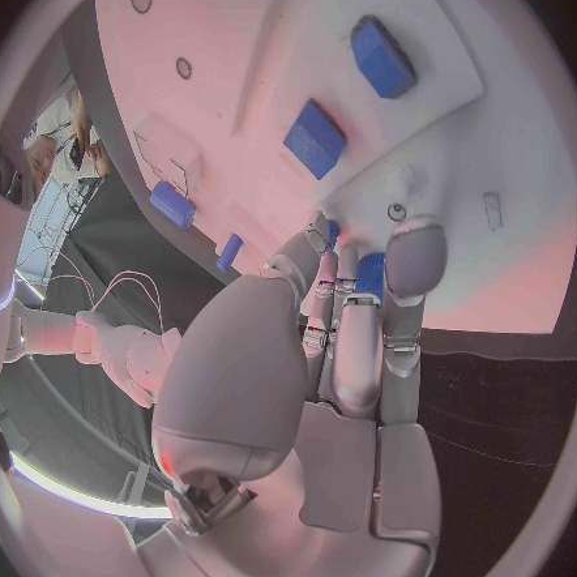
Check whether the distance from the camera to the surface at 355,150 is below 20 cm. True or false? true
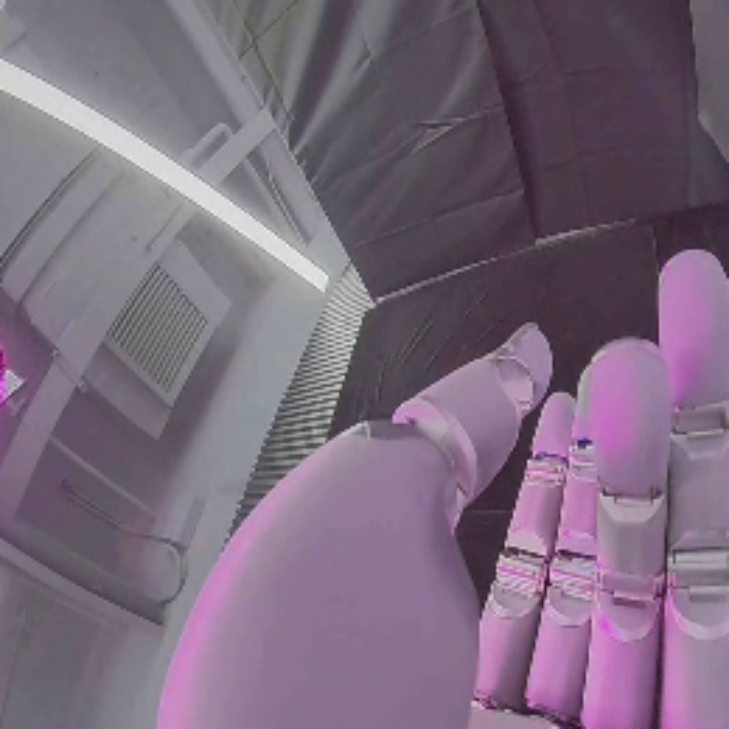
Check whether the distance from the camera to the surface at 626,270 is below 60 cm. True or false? false
